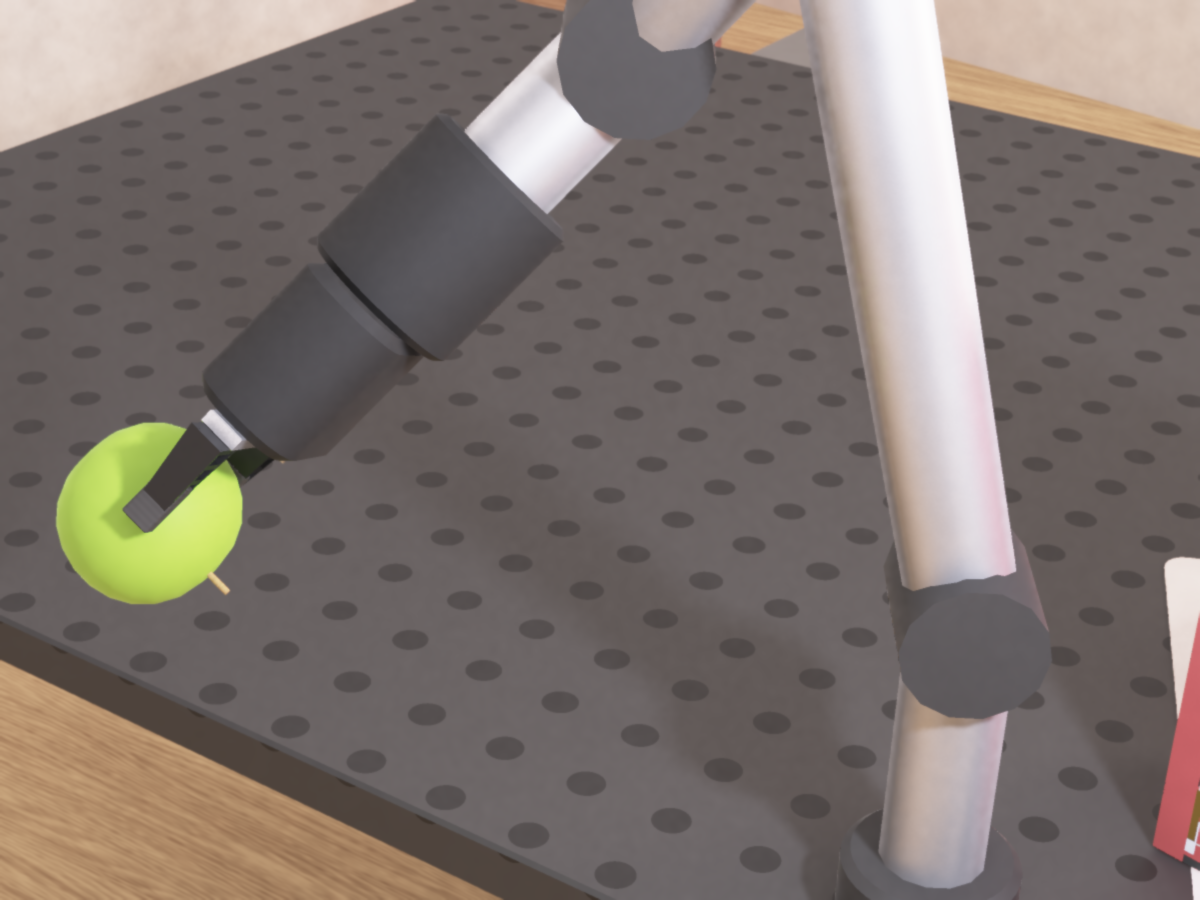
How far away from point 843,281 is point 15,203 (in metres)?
0.609

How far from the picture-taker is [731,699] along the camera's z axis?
103.4cm

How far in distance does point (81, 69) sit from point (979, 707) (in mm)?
3189

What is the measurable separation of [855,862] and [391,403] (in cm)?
52.3

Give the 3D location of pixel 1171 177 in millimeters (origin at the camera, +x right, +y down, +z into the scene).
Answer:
(455, -217, 1686)

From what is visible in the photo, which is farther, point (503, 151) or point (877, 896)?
point (877, 896)

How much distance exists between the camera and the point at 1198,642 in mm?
890

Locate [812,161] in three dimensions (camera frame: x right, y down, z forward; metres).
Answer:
(0.170, -0.230, 1.691)

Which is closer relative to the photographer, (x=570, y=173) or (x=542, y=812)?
(x=570, y=173)

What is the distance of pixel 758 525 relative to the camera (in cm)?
118.2

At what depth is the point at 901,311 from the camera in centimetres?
74.1

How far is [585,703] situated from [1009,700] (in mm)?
276

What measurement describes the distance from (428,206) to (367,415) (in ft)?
1.727

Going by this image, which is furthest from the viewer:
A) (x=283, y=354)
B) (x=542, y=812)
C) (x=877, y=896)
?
(x=542, y=812)

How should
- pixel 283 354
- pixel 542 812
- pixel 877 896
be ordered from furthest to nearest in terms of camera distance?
pixel 542 812
pixel 877 896
pixel 283 354

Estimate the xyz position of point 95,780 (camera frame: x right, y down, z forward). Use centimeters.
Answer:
(-50.9, 33.4, 213.8)

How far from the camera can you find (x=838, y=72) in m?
0.704

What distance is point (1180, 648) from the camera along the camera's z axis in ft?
3.562

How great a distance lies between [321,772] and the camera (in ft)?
3.207

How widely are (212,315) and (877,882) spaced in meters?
0.703

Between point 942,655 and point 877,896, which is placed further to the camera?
point 877,896

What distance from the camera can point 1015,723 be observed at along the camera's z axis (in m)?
1.024

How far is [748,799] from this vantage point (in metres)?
0.965
